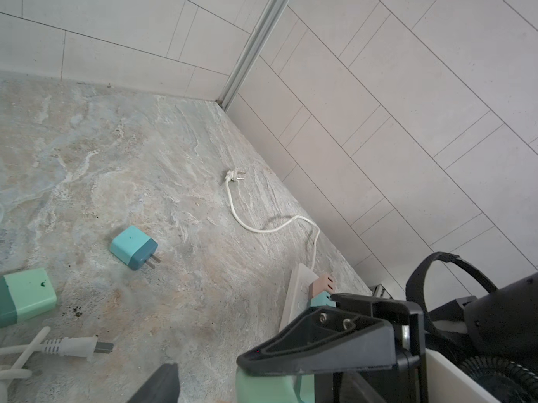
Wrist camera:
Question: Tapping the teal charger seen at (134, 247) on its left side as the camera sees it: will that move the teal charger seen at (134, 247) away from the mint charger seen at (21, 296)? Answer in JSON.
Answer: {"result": "yes"}

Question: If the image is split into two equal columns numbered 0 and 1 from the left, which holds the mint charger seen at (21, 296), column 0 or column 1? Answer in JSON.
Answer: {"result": "column 0"}

